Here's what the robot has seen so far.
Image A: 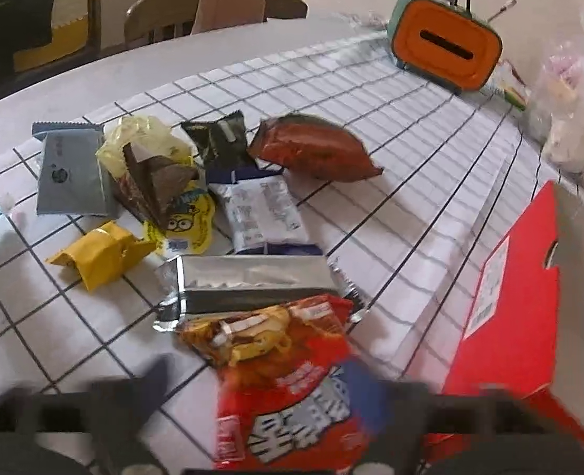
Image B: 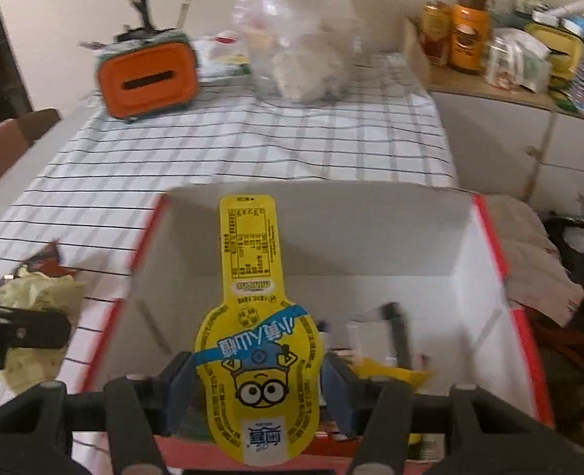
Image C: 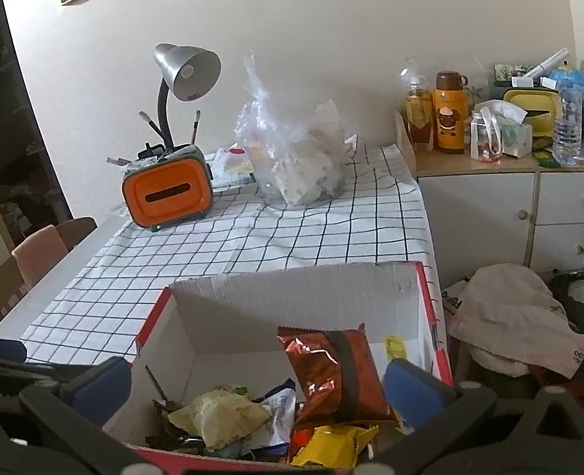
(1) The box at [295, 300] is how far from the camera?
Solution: About 16.3 inches.
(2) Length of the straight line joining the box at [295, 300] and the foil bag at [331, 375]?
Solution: I get 5.7 inches.
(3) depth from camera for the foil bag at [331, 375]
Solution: Estimated at 10.9 inches.
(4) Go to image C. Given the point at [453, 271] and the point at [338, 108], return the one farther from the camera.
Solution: I'd go with the point at [338, 108].
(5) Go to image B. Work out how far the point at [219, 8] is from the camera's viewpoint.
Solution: 36.2 inches from the camera.
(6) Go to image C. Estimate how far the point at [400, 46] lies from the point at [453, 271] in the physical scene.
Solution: I'd say 24.2 inches.
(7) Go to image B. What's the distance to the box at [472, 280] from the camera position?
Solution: It's 12.3 inches away.
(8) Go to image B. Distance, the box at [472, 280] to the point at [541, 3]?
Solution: The distance is about 37.3 inches.
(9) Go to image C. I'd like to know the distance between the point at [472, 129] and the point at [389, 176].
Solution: Around 8.8 inches.
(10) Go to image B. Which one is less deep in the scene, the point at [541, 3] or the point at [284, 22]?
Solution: The point at [284, 22], I think.
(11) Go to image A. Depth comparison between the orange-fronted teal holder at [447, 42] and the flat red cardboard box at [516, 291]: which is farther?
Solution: Farther: the orange-fronted teal holder
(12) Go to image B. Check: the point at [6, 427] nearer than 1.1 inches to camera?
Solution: No.
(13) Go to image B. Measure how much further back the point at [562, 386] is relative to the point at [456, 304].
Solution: That's about 8.8 inches.
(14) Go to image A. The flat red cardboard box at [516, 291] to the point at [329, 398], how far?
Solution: 5.4 inches
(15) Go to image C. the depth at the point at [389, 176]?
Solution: It's roughly 33.8 inches from the lens.
